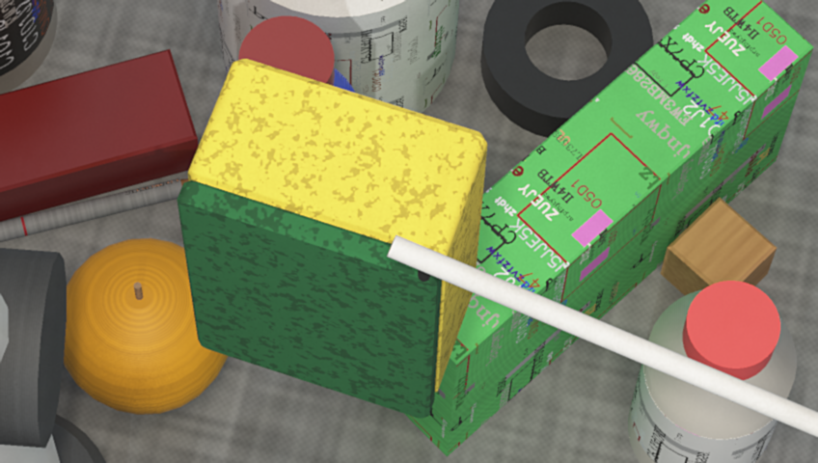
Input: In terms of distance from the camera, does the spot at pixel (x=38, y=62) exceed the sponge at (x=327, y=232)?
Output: yes
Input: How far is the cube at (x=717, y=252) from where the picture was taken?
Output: 1.028 metres
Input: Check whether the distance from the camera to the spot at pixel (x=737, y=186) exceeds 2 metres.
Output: no
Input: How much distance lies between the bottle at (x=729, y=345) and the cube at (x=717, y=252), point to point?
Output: 0.098 metres
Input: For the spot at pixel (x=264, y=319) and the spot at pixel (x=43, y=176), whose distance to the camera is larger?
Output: the spot at pixel (x=43, y=176)
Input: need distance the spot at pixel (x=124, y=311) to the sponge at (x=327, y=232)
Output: 0.331 metres
